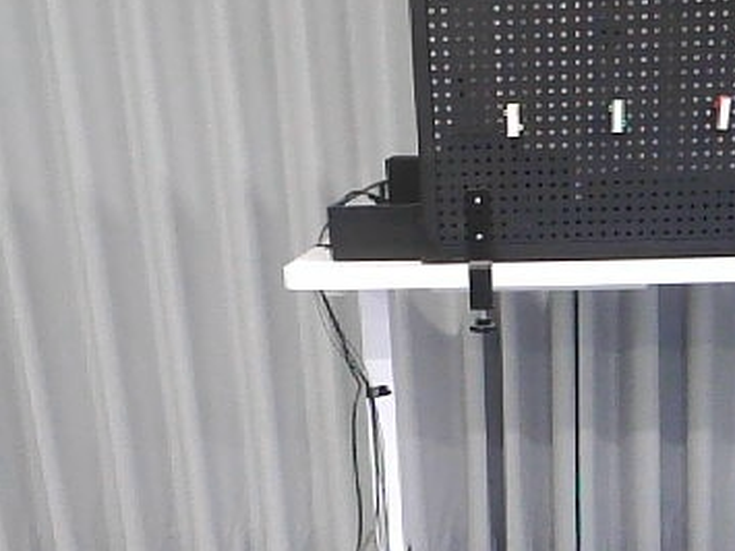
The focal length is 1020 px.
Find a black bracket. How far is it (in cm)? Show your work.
Location: (477, 201)
Opposite edges: (477, 191), (482, 331)
Span in pixels = √((482 - 477)² + (331 - 191)²) = 140 px
True span ≈ 17.5 cm
Distance from the camera = focal length × true span / span in pixels = 1020 × 17.5 / 140 = 127.5 cm
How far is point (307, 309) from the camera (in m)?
2.098
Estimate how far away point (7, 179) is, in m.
2.040
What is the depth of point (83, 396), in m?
2.205
